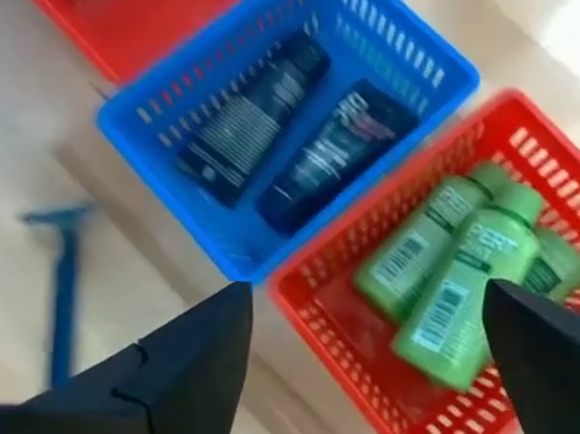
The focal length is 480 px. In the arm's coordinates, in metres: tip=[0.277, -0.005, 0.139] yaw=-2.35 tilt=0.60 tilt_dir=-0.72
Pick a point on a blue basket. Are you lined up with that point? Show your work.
Blue basket: at (439, 66)
Spot straight below the gripper: (365, 328)
Error right in the picture: about 0.038 m
Error up in the picture: about 0.128 m
Picture right, in the arm's axes = (cos(yaw), sin(yaw)) = (cos(-2.35), sin(-2.35)) = (-0.703, -0.711)
Picture up, in the arm's axes = (-sin(yaw), cos(yaw)) = (0.711, -0.703)
Move = error right * picture right + error up * picture up = 0.038 * (-0.703, -0.711) + 0.128 * (0.711, -0.703) = (0.064, -0.117) m
New position = tip + move = (0.277, -0.005) + (0.064, -0.117) = (0.341, -0.122) m
Length of the move = sqrt(0.064^2 + (-0.117)^2) = 0.133 m
Lined up (within 0.02 m)? 0.133 >= 0.02, so no
